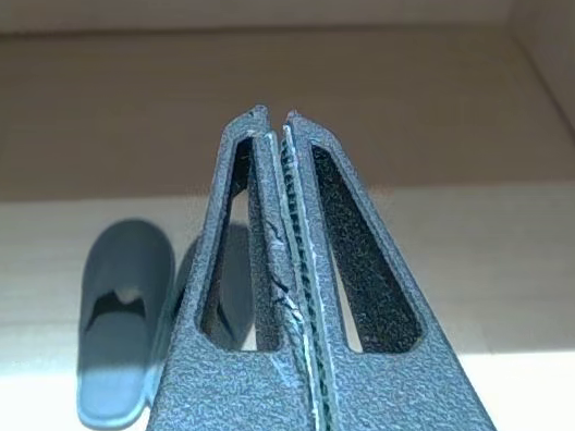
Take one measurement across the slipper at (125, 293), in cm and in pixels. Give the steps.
Physical size ≈ 25.4 cm
Edge pixels: (112, 428), (133, 219)
Size in pixels = √((133 − 112)² + (428 − 219)²) = 210 px
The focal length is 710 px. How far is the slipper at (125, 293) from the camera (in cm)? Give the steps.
Distance = focal length × physical size ÷ size in pixels = 710 × 25.4 ÷ 210 = 85.9 cm
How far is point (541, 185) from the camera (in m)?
0.980
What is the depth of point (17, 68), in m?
1.154
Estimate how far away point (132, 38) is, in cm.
120.8
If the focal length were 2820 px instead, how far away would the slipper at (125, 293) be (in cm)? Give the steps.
Distance = focal length × physical size ÷ size in pixels = 2820 × 25.4 ÷ 210 = 341.1 cm
